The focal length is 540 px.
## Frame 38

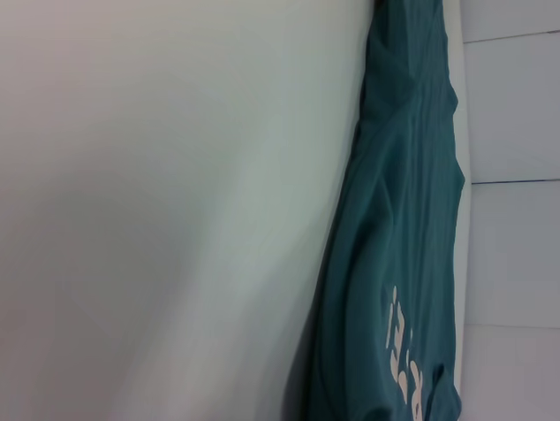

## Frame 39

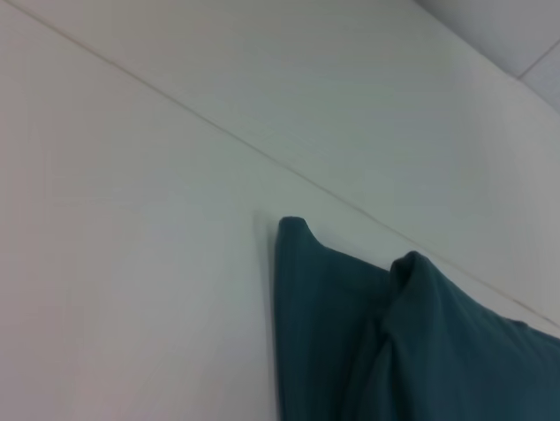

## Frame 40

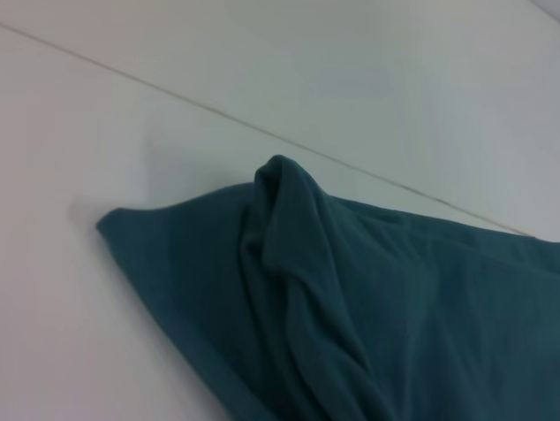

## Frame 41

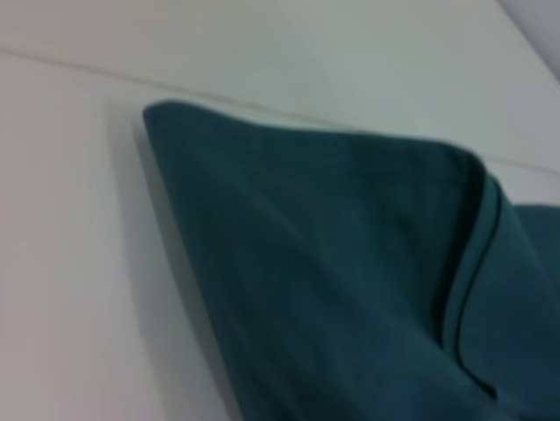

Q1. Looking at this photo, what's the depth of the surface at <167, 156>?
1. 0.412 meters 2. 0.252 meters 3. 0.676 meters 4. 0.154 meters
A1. 2. 0.252 meters

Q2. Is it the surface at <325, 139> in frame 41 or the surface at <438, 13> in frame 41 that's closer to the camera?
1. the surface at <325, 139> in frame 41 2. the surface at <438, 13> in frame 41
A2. 1. the surface at <325, 139> in frame 41

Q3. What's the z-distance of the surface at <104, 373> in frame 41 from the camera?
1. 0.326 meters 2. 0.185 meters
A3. 2. 0.185 meters

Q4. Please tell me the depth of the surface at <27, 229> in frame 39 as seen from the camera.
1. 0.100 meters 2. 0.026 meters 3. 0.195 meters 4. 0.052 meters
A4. 3. 0.195 meters

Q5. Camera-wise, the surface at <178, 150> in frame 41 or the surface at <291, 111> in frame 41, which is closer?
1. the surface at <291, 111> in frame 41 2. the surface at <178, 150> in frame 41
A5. 2. the surface at <178, 150> in frame 41

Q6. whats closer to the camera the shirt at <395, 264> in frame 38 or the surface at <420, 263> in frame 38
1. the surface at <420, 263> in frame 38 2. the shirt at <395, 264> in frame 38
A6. 2. the shirt at <395, 264> in frame 38

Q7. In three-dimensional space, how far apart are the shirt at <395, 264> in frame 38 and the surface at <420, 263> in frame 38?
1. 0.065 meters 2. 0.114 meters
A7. 2. 0.114 meters

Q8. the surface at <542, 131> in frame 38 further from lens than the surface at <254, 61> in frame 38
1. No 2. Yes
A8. 2. Yes

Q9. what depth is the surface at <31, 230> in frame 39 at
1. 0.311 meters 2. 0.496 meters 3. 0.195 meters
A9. 3. 0.195 meters

